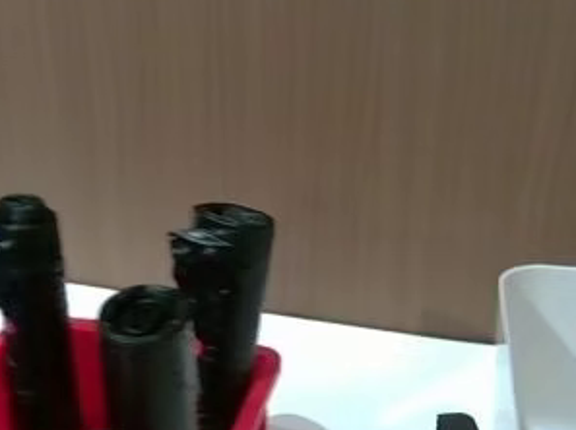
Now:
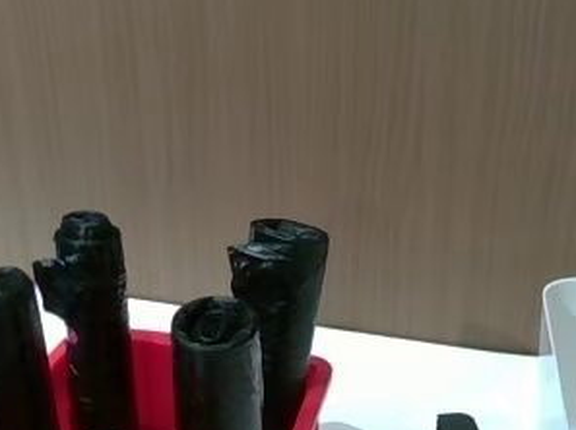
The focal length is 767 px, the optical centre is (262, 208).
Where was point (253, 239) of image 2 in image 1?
[196, 224]
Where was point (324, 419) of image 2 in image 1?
[273, 411]
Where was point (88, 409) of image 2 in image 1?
[25, 402]
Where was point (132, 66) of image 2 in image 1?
[82, 44]
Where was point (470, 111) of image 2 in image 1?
[429, 93]
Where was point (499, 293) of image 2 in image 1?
[459, 281]
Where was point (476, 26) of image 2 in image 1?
[435, 4]
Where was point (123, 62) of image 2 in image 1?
[72, 40]
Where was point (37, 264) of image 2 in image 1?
out of view
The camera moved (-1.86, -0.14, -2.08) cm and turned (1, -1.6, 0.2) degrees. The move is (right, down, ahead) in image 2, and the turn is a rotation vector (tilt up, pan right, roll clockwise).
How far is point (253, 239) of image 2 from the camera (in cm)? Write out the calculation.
In image 1: (196, 224)
Lens distortion: small
With the camera's turn undone = (196, 224) rotated by (-1, 1.6, -0.2) degrees = (218, 238)
Disparity in x = 218 - 253 = -35 px
Pixels from centre = 218 - 262 = -44 px
Depth = (focal length · move right - pixels from centre · move ahead) / disparity = (767 · (-1.86) - (-44) · (-2.08)) / (-35) = (-1426.62 - 91.52) / (-35) = -1518.14 / (-35) = 43.4 cm
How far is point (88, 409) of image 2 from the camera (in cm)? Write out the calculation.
In image 1: (25, 402)
Lens distortion: small
With the camera's turn undone = (25, 402) rotated by (-1, 1.6, -0.2) degrees = (48, 415)
Disparity in x = 48 - 88 = -40 px
Pixels from centre = 48 - 262 = -214 px
Depth = (focal length · move right - pixels from centre · move ahead) / disparity = (767 · (-1.86) - (-214) · (-2.08)) / (-40) = (-1426.62 - 445.12) / (-40) = -1871.74 / (-40) = 46.8 cm
